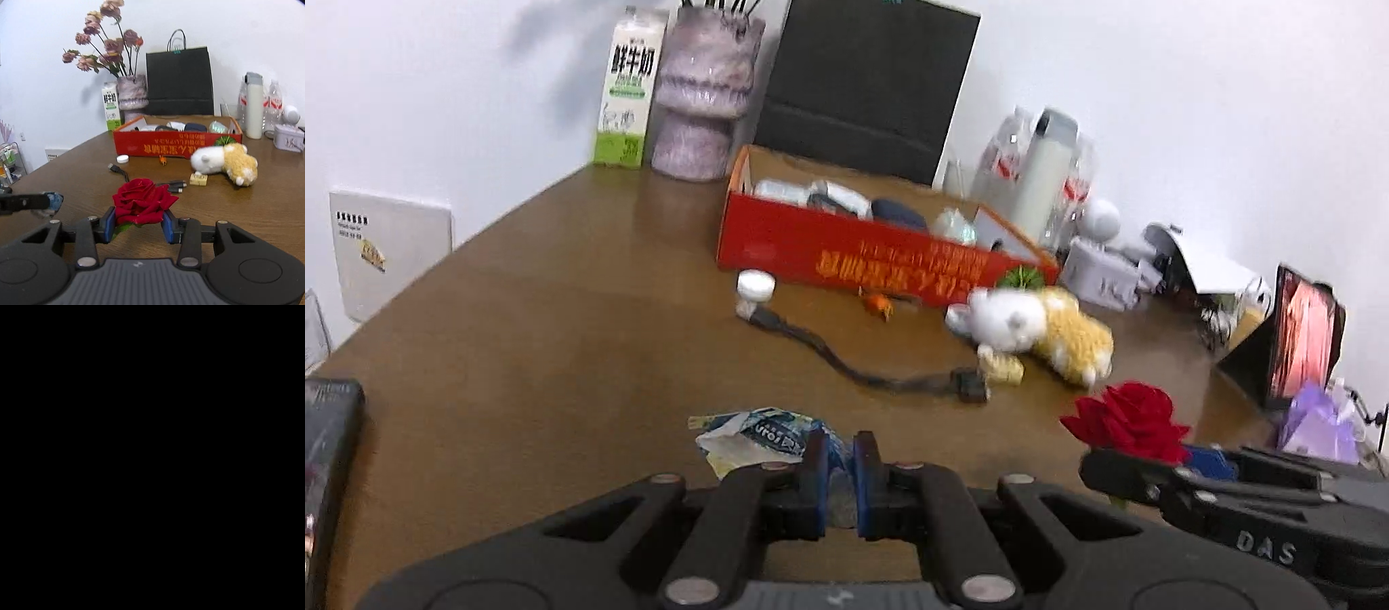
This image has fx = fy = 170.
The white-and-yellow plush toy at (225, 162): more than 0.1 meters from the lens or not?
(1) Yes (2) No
1
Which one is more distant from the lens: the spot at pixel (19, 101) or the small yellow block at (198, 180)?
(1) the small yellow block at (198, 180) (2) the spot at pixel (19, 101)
2
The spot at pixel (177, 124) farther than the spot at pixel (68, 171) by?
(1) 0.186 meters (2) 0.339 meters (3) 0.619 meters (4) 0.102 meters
1
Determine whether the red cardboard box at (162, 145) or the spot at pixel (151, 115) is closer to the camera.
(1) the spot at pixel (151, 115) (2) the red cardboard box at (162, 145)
2
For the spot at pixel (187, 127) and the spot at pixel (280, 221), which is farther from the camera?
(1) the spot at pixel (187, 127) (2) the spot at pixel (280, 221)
1
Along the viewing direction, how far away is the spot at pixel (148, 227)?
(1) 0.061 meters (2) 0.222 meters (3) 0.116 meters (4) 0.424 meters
2
